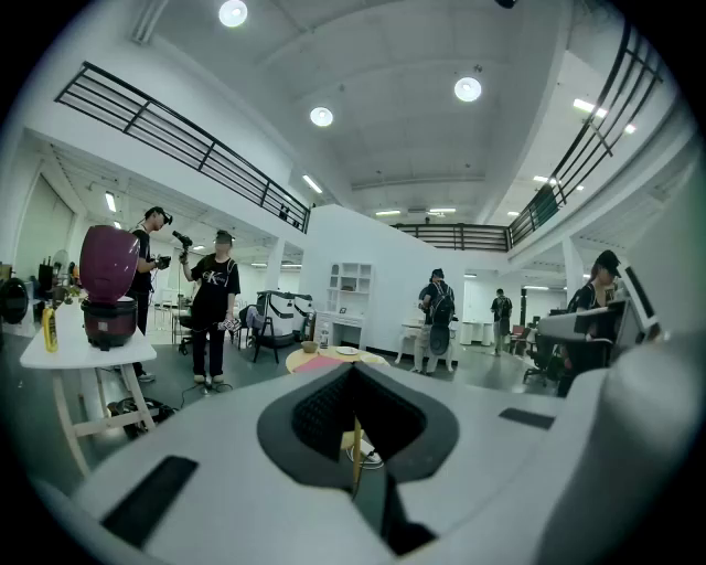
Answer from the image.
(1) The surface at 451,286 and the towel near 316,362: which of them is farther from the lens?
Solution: surface at 451,286
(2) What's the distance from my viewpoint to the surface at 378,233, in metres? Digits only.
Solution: 3.53
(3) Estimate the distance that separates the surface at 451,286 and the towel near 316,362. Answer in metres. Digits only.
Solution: 3.00
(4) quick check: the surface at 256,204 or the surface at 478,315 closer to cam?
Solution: surface at 256,204
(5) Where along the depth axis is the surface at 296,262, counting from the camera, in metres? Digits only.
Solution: 4.99
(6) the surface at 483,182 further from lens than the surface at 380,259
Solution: yes
